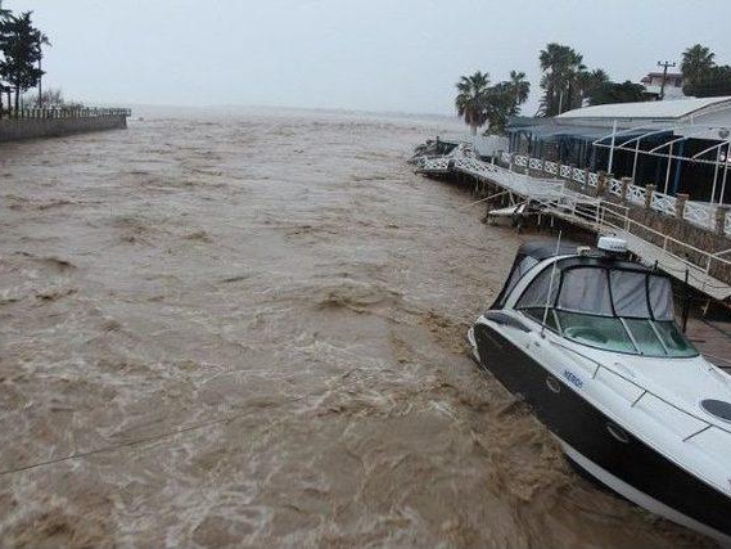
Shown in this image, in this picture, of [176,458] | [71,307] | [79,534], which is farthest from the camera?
[71,307]

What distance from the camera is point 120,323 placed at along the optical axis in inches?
485

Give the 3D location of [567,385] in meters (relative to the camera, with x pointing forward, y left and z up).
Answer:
(7.30, -2.35, -1.29)

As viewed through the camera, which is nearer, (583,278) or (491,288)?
(583,278)

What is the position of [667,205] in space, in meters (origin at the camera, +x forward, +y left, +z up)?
(18.19, -8.81, 2.02)

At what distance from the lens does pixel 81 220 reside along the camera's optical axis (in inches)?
848

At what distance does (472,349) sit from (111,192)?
74.7 feet

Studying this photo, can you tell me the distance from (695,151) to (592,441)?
2048cm

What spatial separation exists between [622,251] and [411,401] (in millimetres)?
3815

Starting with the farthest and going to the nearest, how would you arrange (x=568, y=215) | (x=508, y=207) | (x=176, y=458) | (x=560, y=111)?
(x=560, y=111) > (x=508, y=207) > (x=568, y=215) > (x=176, y=458)

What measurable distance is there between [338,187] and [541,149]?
13.5m

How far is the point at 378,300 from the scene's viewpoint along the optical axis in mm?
14497

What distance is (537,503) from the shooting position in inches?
293

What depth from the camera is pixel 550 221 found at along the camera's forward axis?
25.7 meters

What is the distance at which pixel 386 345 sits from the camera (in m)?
12.0

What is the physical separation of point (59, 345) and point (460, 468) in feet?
24.4

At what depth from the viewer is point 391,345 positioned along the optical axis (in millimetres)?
12048

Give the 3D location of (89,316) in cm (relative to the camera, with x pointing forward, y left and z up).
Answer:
(1254, 546, -84)

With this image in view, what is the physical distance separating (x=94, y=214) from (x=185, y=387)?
15105 mm

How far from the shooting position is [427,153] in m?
51.6

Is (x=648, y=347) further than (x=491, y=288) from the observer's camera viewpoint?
No

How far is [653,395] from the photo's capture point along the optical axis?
6445 millimetres

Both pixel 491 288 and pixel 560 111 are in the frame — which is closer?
pixel 491 288
